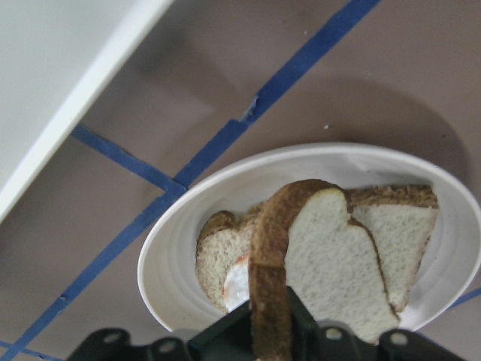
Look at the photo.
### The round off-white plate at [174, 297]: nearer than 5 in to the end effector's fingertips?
Yes.

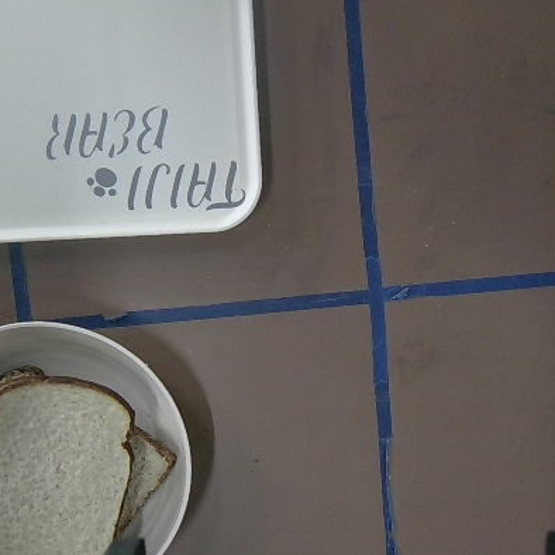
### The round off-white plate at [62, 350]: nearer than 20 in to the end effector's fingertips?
Yes.

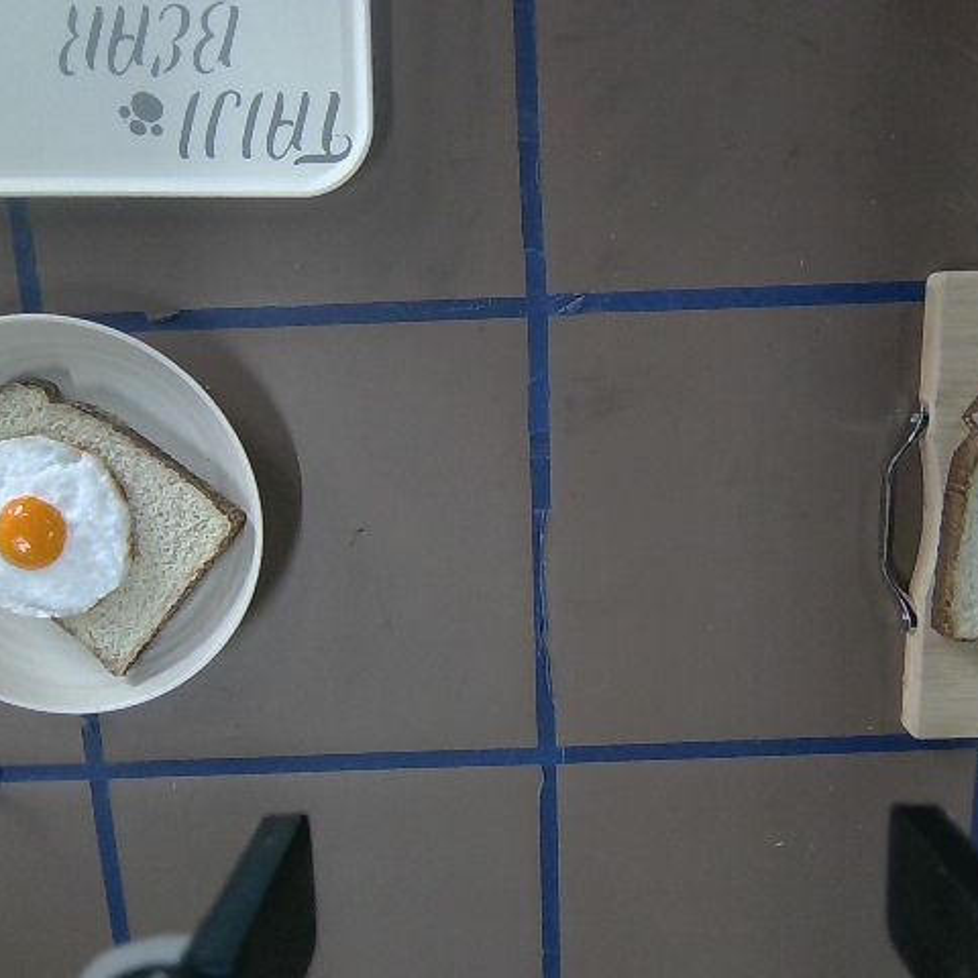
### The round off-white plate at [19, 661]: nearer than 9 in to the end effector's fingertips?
No.

